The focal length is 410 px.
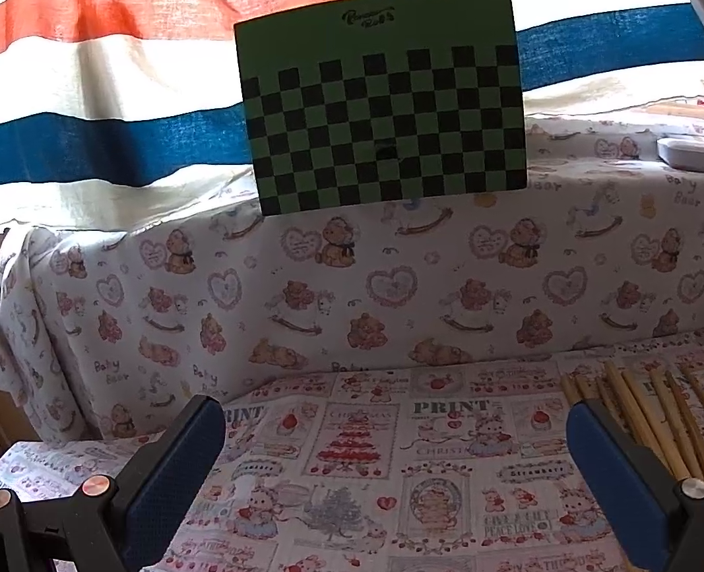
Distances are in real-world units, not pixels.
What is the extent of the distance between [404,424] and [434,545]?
100 mm

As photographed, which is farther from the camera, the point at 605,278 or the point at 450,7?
the point at 605,278

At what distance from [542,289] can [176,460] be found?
0.272 m

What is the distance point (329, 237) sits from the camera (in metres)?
0.285

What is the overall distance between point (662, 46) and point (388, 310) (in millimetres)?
388

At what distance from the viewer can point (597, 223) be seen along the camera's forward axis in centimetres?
25.4

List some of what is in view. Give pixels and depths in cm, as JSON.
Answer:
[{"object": "striped curtain", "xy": [129, 38], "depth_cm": 24.5}, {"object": "chopsticks", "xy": [652, 435], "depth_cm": 18.9}, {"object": "green checkerboard card", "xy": [382, 99], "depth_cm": 22.1}]

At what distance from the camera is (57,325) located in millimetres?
346

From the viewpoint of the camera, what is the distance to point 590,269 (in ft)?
0.877

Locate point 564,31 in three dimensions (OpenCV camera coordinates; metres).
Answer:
(0.198, -0.247, 0.294)

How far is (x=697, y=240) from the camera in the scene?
243mm

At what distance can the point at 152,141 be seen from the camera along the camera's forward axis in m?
0.298

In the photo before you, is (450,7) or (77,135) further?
(77,135)

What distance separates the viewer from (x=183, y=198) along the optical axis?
0.328 metres

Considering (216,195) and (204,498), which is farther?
(216,195)

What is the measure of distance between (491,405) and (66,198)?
1.251 ft

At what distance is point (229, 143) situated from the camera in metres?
0.316

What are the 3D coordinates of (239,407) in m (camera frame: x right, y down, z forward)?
(-0.094, 0.099, 0.315)
